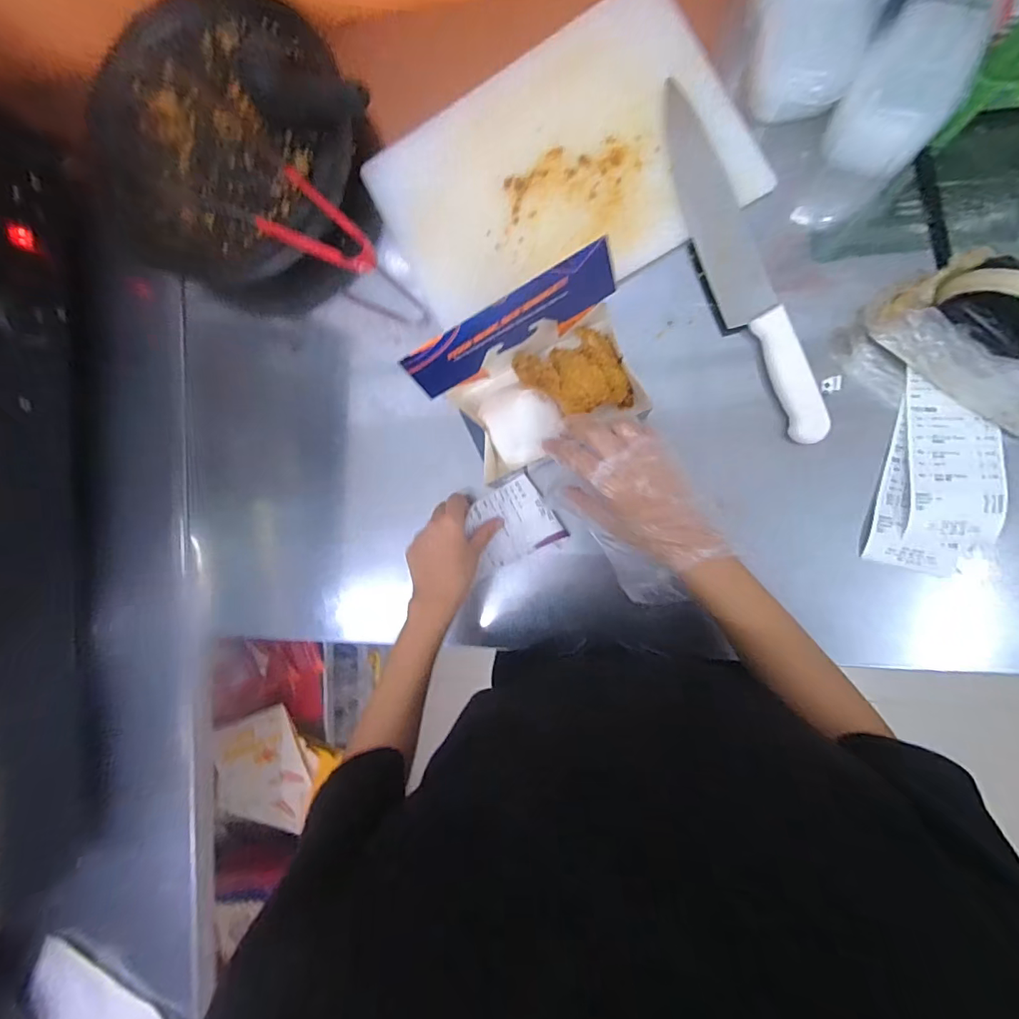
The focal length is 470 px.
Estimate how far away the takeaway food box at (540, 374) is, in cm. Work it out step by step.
Endpoints: (400, 365), (607, 241)
Real size ≈ 21.2 cm
Size in pixels = sqrt((607 - 400)^2 + (365 - 241)^2) = 241 px
Distance from the camera = focal length * real size / size in pixels = 470 * 21.2 / 241 = 41.3 cm
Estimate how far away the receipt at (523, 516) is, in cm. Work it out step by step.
Endpoints: (480, 571), (565, 528)
Real size ≈ 10.1 cm
Size in pixels = sqrt((565 - 480)^2 + (571 - 528)^2) = 95 px
Distance from the camera = focal length * real size / size in pixels = 470 * 10.1 / 95 = 50.0 cm
